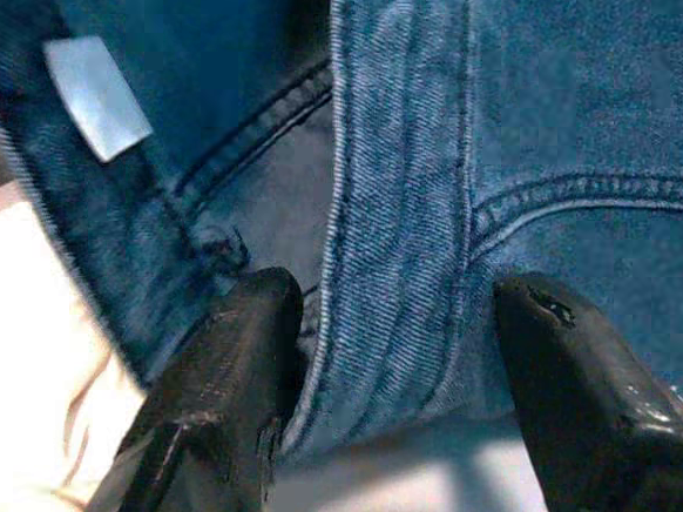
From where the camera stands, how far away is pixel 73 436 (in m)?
0.19

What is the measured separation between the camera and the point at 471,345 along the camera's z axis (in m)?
0.10

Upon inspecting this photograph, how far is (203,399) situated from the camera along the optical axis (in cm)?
6.1

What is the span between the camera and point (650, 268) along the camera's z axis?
117mm

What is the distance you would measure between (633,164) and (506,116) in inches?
1.41

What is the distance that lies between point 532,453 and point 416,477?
71mm

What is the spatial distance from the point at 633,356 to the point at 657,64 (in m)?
0.09

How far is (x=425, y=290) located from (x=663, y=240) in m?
0.07

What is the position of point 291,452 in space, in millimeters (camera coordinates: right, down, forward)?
(-10, 39, 94)

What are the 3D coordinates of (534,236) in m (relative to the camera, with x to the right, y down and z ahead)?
(0.043, -0.004, 0.105)

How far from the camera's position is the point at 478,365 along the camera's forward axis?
0.325 ft

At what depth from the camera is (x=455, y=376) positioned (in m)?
0.10

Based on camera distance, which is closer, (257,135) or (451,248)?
(451,248)

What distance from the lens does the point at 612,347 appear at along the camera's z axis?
0.07 m

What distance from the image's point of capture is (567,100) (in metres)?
0.11

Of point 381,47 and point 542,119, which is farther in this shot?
point 542,119

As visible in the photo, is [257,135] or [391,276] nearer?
[391,276]

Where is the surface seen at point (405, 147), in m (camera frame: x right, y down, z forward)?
(0.012, -0.020, 0.089)

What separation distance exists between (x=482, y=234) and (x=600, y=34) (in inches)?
2.32

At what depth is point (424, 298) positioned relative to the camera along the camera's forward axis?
0.09 meters
